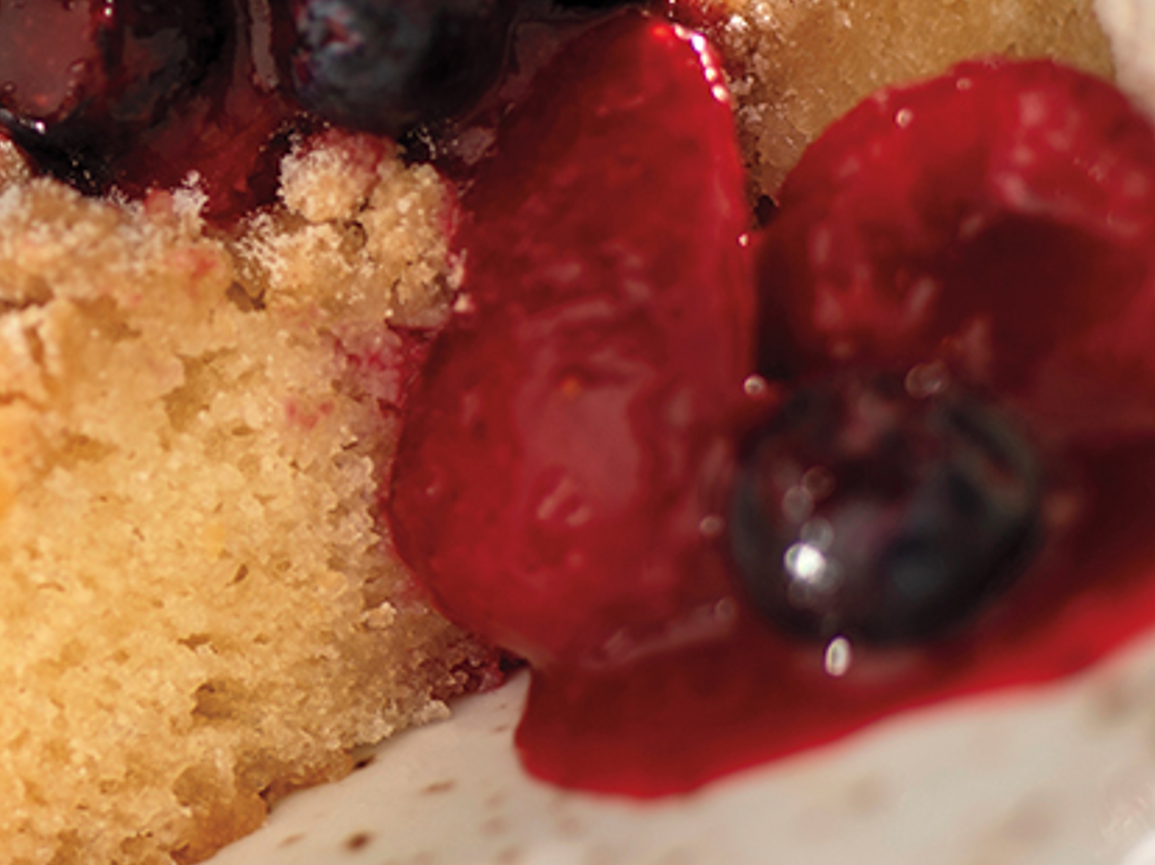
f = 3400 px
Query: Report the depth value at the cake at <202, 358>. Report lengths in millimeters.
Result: The camera is 151mm from the cake at <202, 358>.
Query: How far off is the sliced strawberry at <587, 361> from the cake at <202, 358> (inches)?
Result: Around 0.8in, point to point.
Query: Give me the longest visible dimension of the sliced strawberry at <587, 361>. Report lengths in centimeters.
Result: 2.7cm or so.
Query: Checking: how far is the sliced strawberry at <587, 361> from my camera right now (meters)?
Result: 0.141m.
